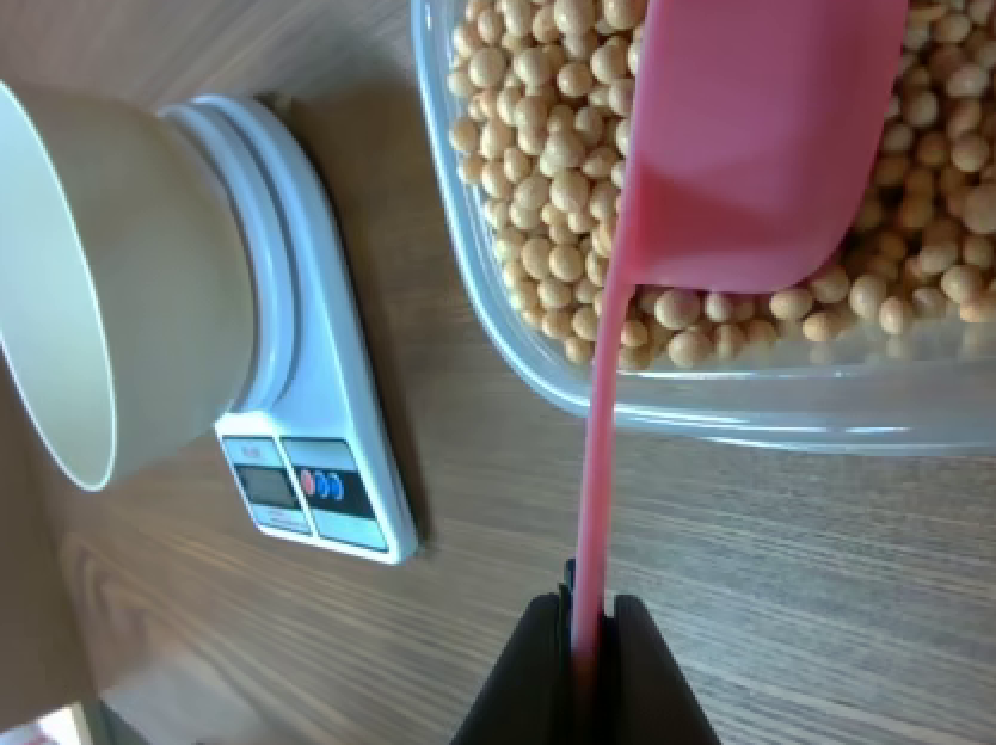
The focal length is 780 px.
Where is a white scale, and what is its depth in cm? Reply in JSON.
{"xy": [302, 426], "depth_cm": 34.8}
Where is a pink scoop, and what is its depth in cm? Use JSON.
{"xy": [775, 25], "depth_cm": 10.0}
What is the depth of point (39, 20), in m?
0.547
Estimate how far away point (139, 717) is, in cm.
84.0
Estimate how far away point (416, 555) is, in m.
0.350
